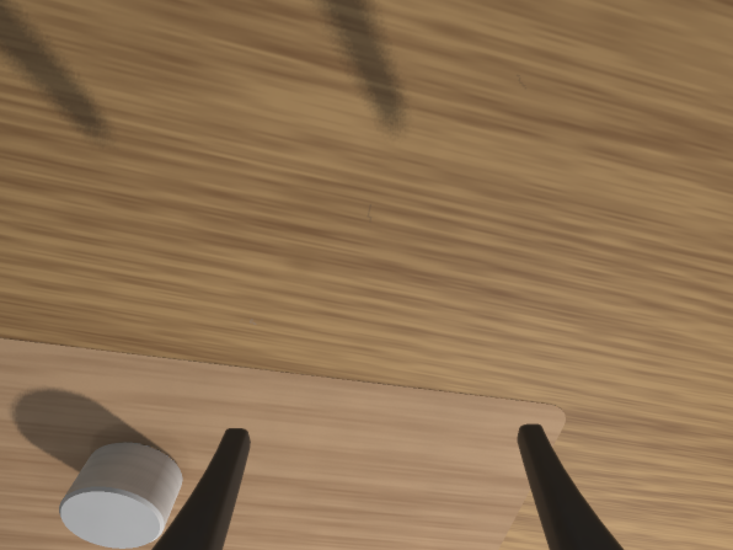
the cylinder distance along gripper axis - 2.0 cm
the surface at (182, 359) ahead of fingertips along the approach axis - 4.5 cm
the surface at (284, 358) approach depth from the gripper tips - 4.6 cm
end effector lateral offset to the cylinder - 9.4 cm left
